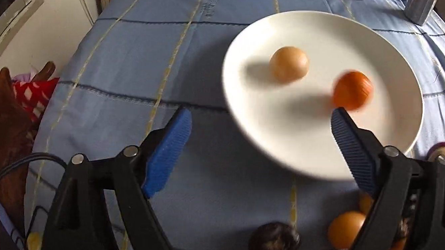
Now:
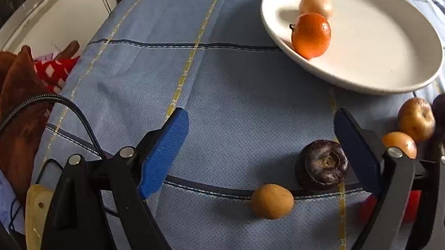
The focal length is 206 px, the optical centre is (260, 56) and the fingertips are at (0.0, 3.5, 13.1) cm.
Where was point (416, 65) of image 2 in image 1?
[391, 125]
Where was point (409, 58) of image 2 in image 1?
[386, 116]
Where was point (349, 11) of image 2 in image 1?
[325, 59]
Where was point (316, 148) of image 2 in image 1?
[268, 231]
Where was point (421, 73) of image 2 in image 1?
[396, 134]
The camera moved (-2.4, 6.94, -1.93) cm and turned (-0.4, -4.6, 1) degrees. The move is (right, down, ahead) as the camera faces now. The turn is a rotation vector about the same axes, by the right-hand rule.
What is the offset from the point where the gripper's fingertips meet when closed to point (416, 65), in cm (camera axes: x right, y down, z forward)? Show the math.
In image 1: (391, 125)
Lens distortion: too large to triangulate
Depth by eye ≈ 20.1 cm
Right of the camera ≈ 19.2 cm
Down from the camera ≈ 1.2 cm
From the fingertips = (right, down, depth) - fingertips = (19.2, 1.2, 20.1) - (0.0, 3.5, 13.1) = (19.2, -2.3, 7.0) cm
Would closing now pinch that exact spot? no
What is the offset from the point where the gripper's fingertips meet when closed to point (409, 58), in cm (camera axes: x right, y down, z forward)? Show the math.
In image 1: (386, 116)
Lens distortion: too large to triangulate
Depth by eye ≈ 21.5 cm
Right of the camera ≈ 19.3 cm
Down from the camera ≈ 0.3 cm
From the fingertips = (right, down, depth) - fingertips = (19.3, 0.3, 21.5) - (0.0, 3.5, 13.1) = (19.3, -3.2, 8.4) cm
Would closing now pinch that exact spot? no
